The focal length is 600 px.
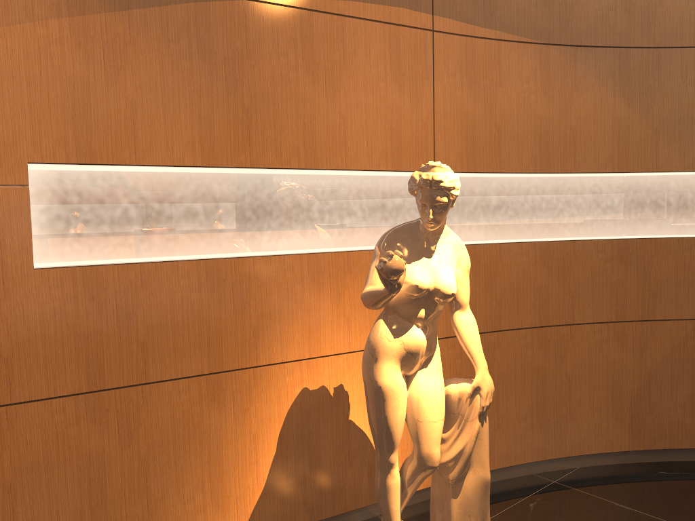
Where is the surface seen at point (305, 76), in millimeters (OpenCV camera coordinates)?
(-197, -870, 2843)

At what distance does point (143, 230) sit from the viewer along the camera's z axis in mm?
2516

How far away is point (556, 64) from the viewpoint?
353cm

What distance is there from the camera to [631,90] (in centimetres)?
363

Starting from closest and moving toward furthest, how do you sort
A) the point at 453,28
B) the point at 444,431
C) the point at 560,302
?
the point at 444,431
the point at 453,28
the point at 560,302

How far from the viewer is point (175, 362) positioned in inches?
103

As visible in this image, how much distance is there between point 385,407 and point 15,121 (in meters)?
1.81

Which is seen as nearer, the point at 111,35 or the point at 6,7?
the point at 6,7

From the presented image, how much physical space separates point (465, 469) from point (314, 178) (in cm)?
148

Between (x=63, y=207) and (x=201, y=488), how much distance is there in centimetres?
135

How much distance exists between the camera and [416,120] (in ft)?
10.4

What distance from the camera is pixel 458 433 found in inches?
102

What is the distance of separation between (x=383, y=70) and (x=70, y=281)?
1.79 meters

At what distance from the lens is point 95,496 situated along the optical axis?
2.47 meters

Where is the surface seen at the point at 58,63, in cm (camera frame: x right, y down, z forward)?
(-111, -76, 232)

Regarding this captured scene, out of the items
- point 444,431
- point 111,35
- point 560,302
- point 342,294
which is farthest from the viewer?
point 560,302

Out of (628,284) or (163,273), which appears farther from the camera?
(628,284)

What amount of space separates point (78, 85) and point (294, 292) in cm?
127

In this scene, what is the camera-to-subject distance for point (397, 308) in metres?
2.47

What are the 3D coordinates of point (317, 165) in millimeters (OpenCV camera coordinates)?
(-142, -460, 2901)

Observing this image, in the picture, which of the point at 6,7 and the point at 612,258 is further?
the point at 612,258

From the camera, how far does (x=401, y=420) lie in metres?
2.52

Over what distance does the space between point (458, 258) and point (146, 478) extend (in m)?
1.63
